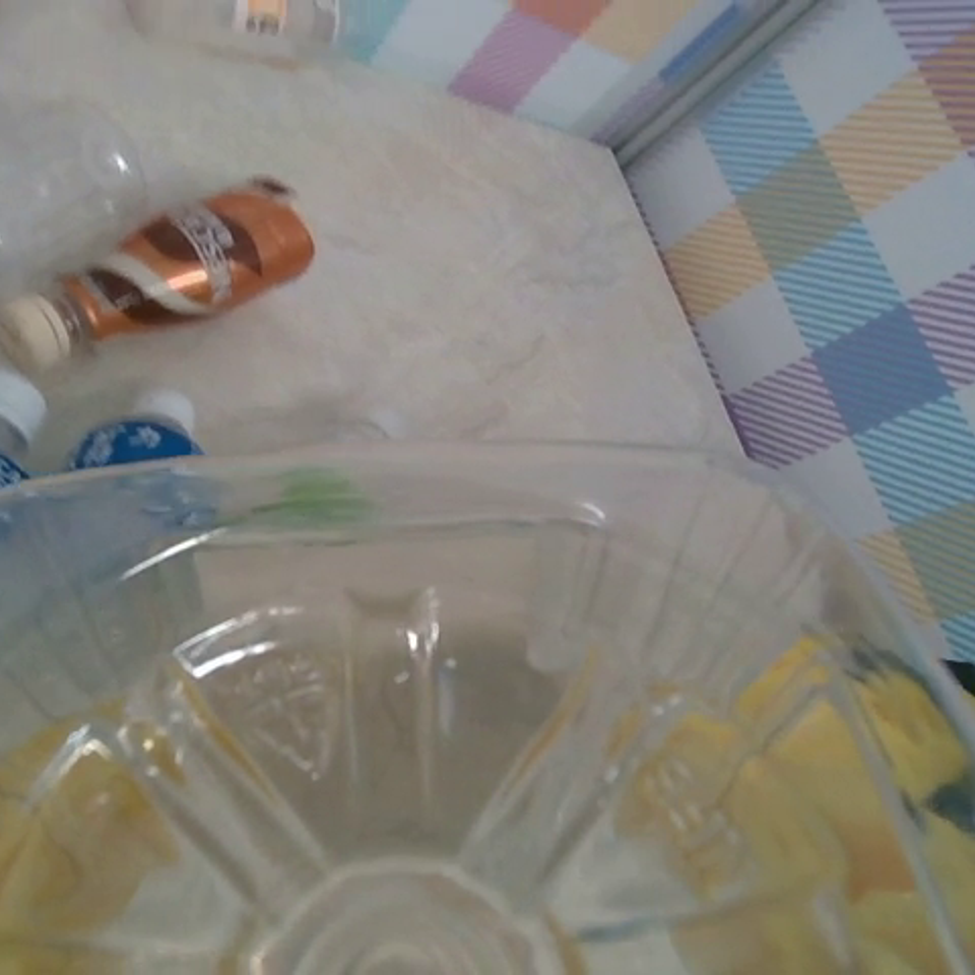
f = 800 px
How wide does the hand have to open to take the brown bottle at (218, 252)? 44 millimeters
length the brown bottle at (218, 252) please 160 millimeters
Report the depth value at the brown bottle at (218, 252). 387 millimeters
